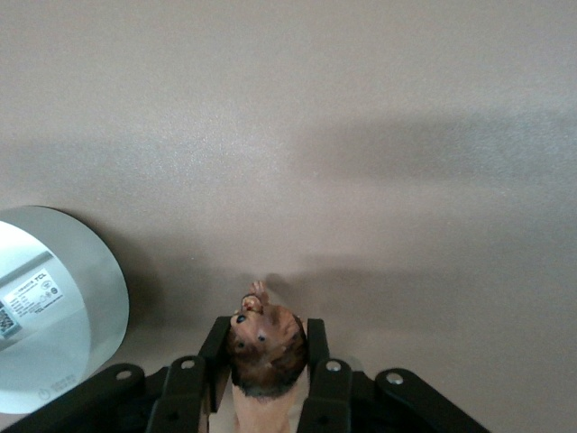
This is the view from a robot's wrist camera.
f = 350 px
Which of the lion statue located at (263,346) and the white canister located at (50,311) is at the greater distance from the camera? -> Probably the white canister.
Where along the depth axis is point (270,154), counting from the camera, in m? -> About 0.193 metres.
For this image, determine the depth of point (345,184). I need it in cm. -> Maybe 19.2 centimetres.
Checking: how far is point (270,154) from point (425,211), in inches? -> About 3.6 inches.
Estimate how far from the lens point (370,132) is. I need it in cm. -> 18.5 centimetres.
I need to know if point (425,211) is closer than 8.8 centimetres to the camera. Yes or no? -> no
